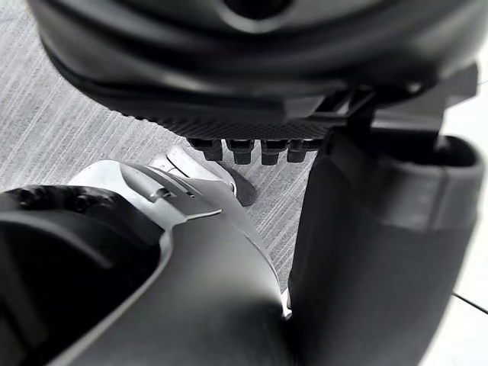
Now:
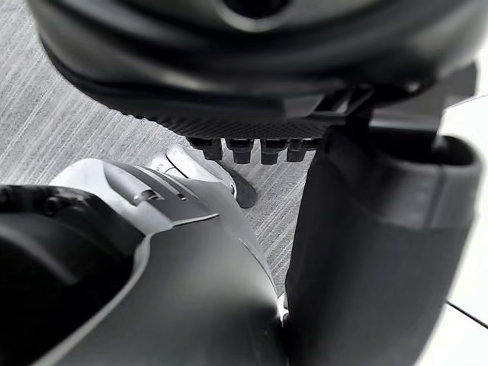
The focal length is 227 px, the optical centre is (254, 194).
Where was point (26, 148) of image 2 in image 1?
[28, 155]
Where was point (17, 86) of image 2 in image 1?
[17, 94]
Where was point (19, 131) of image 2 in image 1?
[21, 138]
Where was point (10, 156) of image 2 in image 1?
[12, 163]
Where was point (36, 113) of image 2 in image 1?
[37, 120]
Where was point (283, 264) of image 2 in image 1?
[284, 261]
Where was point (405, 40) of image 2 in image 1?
on the gripper
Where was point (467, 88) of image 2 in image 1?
on the gripper
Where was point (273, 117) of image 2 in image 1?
on the gripper
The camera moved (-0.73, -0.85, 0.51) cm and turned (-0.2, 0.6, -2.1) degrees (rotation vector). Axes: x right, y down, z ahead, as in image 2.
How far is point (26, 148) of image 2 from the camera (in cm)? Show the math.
In image 1: (28, 155)
Lens distortion: small
Without the rotation = (28, 155) rotated by (0.2, -0.6, 2.1) degrees = (25, 145)
Shift in y = 145 - 148 = -3 px, too small to triangulate
Depth: about 58.7 cm
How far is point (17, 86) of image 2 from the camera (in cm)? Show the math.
In image 1: (17, 94)
Lens distortion: too large to triangulate
Depth: about 56.9 cm
